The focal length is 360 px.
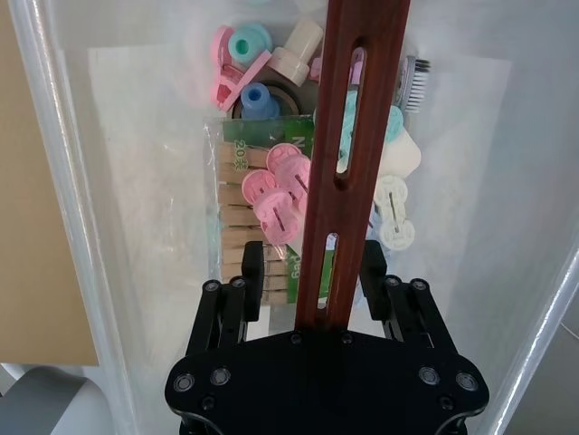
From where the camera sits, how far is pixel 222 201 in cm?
26.3

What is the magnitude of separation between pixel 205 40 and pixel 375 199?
0.159 m

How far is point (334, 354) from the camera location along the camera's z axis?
0.383ft

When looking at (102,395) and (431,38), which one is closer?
(431,38)

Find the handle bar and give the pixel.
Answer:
[349, 137]

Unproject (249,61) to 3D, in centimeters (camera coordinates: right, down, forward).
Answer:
(-2.5, -10.0, 22.7)

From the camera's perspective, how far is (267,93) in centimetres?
23.1

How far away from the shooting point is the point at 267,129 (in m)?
0.244

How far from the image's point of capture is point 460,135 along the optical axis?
260 mm

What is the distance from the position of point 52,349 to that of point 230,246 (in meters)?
0.325

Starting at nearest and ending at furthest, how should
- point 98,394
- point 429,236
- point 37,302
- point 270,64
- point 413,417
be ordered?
point 413,417 → point 270,64 → point 429,236 → point 37,302 → point 98,394

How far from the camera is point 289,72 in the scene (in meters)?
0.231

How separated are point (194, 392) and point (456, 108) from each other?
24.5 cm

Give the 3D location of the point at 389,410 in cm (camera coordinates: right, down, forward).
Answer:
(2.9, 5.4, 9.9)

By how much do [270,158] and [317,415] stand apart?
0.171m

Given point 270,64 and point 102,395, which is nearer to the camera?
point 270,64

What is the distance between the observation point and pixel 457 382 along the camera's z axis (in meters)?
0.106

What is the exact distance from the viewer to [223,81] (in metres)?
0.235
